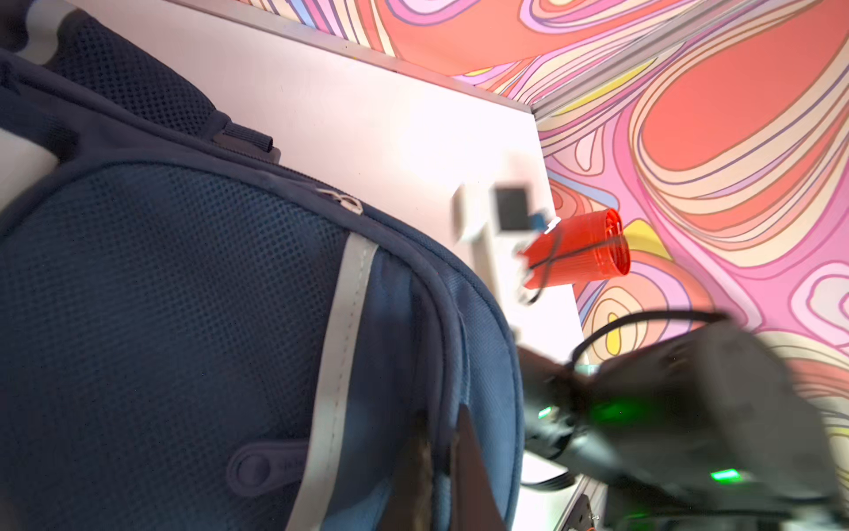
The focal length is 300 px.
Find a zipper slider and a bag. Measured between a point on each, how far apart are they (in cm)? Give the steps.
Zipper slider: at (349, 202), depth ≈ 10.1 cm
Bag: at (240, 316), depth ≈ 9.0 cm
Difference in the image plane ≈ 4.6 cm
Depth difference = 10.1 − 9.0 = 1.1 cm
Total distance = √(difference in the image plane² + depth difference²) = √(4.6² + 1.1²) = 4.7 cm
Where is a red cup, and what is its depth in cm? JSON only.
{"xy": [602, 262], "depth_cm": 42.8}
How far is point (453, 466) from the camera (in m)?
0.07
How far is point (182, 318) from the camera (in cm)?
8.7
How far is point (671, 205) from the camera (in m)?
0.58
